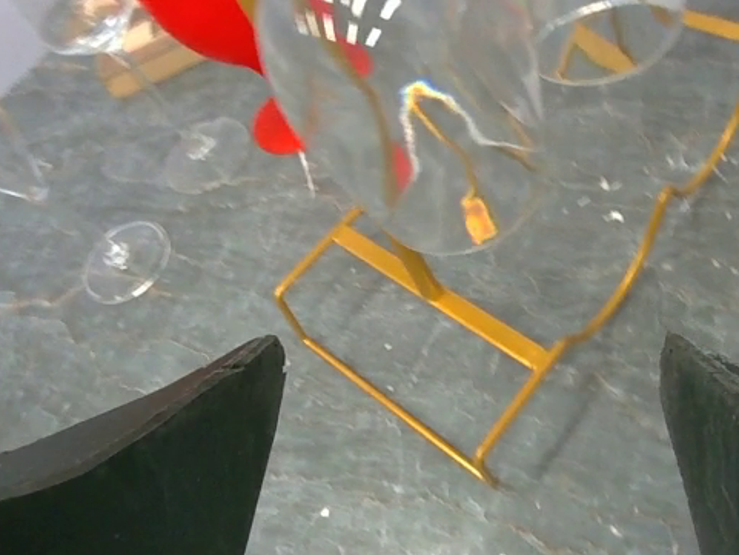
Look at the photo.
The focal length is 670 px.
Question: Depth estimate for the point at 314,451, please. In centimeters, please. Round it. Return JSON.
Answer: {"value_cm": 38}

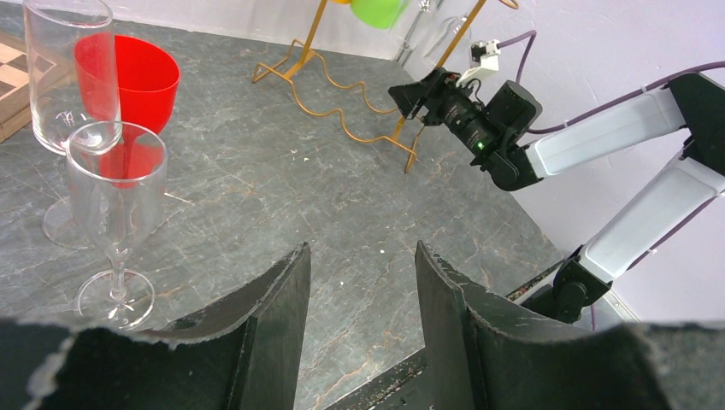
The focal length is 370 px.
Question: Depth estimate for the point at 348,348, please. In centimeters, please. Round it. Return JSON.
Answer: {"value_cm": 45}

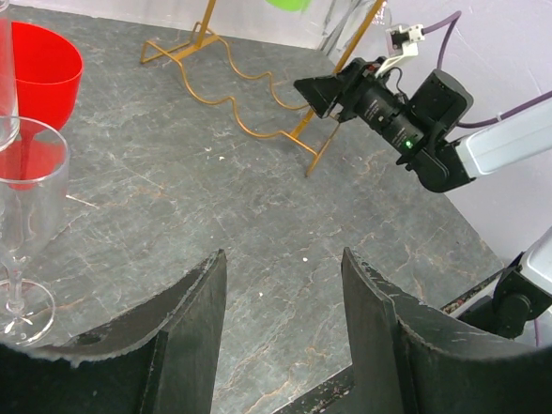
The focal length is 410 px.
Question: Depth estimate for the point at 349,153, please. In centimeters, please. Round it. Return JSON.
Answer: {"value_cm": 81}

